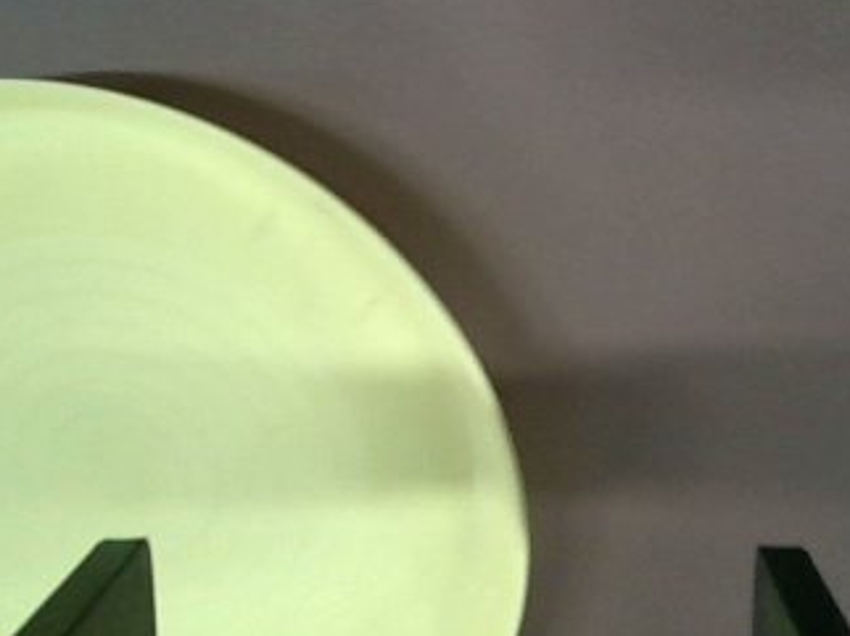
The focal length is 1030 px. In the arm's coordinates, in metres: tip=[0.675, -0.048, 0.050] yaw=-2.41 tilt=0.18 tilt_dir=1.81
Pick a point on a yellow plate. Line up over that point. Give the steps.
Yellow plate: pixel (6, 325)
Where the gripper would land: (489, 458)
Offset right in the picture ≈ -0.099 m
Offset up in the picture ≈ 0.023 m
Picture right, in the arm's axes = (cos(yaw), sin(yaw)) = (cos(-2.41), sin(-2.41)) = (-0.744, -0.668)
Picture up, in the arm's axes = (-sin(yaw), cos(yaw)) = (0.668, -0.744)
Move = offset right × picture right + offset up × picture up = -0.099 × (-0.744, -0.668) + 0.023 × (0.668, -0.744) = (0.089, 0.049) m
Target = tip + move = (0.675, -0.048) + (0.089, 0.049) = (0.764, 0.001) m
Distance to move = √(0.089² + 0.049²) = 0.102 m
Lined up before the move (within 0.02 m)? 0.102 ≥ 0.02, so no
